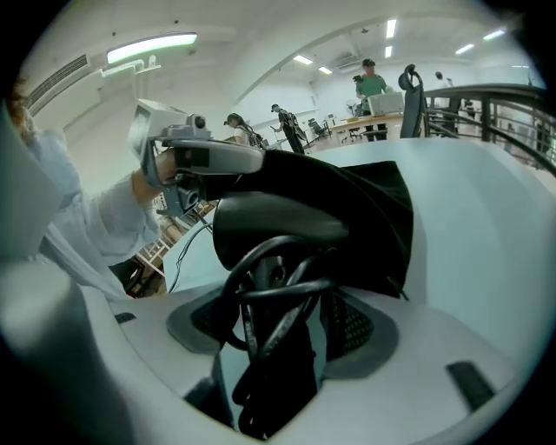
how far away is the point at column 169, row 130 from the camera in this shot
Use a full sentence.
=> In this image, the depth of the point at column 169, row 130 is roughly 0.10 meters.
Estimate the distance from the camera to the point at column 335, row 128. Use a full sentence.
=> Relative to the camera, the point at column 335, row 128 sits at a depth of 1.46 meters.
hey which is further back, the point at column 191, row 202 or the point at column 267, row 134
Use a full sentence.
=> Of the point at column 191, row 202 and the point at column 267, row 134, the one farther from the camera is the point at column 267, row 134.
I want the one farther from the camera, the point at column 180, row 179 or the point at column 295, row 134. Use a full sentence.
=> Depth comparison of the point at column 180, row 179 and the point at column 295, row 134: the farther is the point at column 295, row 134.
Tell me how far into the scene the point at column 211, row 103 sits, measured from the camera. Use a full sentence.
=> Measured from the camera, the point at column 211, row 103 is 2.21 meters away.
